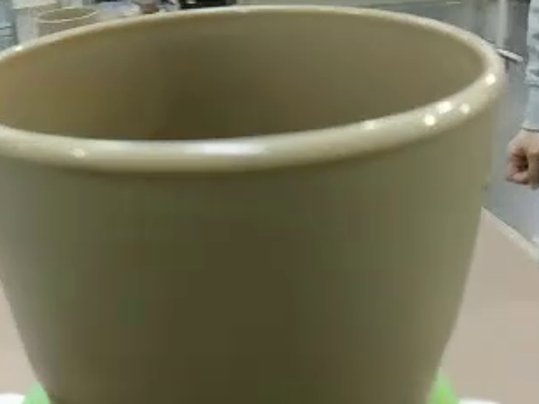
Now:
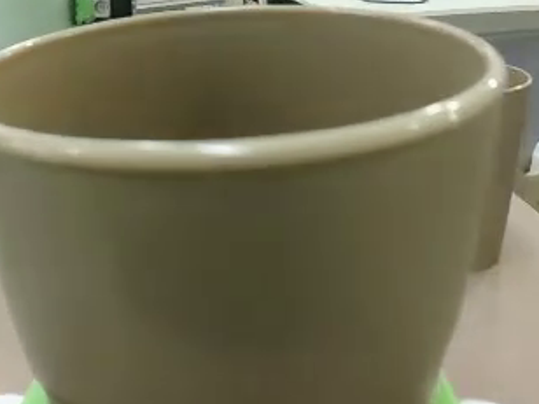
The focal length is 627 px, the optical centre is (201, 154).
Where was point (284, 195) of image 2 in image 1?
on the gripper
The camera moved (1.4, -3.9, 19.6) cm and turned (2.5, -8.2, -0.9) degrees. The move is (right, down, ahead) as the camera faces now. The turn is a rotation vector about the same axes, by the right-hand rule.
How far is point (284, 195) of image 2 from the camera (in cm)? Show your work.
Same point in image 1: it moves with the camera, so can't triangulate
Depth by eye ≈ 5.6 cm
